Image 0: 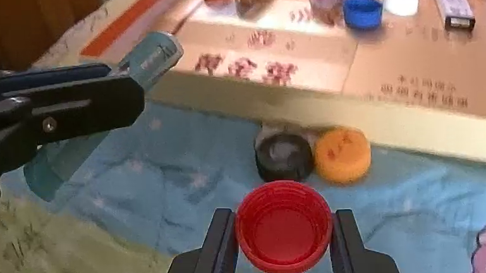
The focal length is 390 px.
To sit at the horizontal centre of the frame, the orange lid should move left.
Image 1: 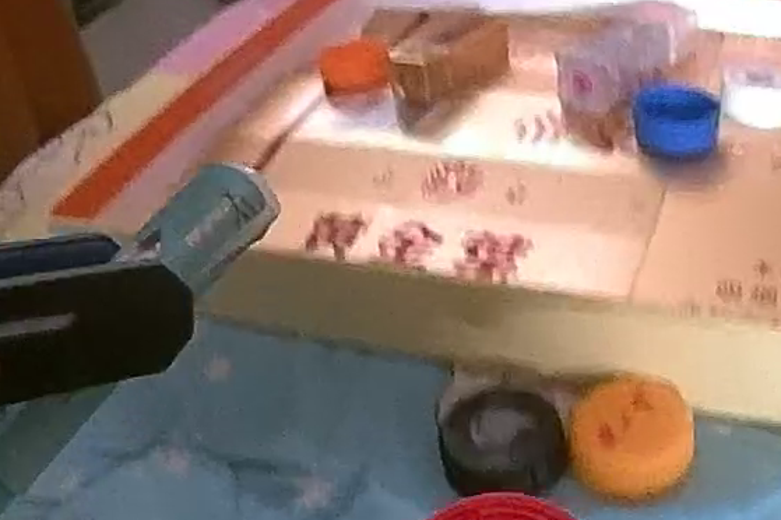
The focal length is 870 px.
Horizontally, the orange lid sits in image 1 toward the right.
